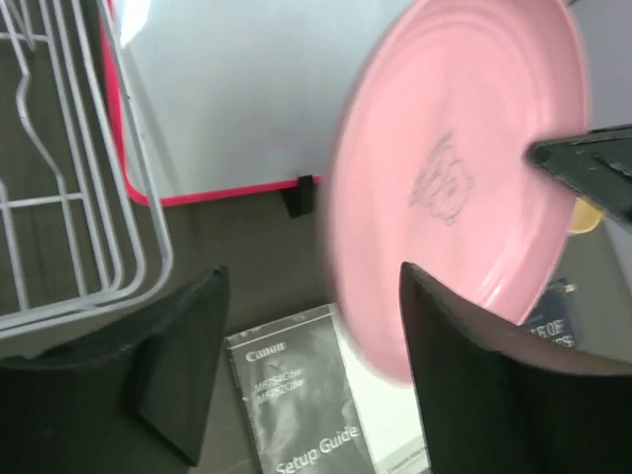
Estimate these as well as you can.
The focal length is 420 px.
TCP approach offset of the pink plate seen at (477, 74) ... 10.6 centimeters
the pink plate seen at (477, 74) sideways distance from gripper ... right 8.1 centimeters
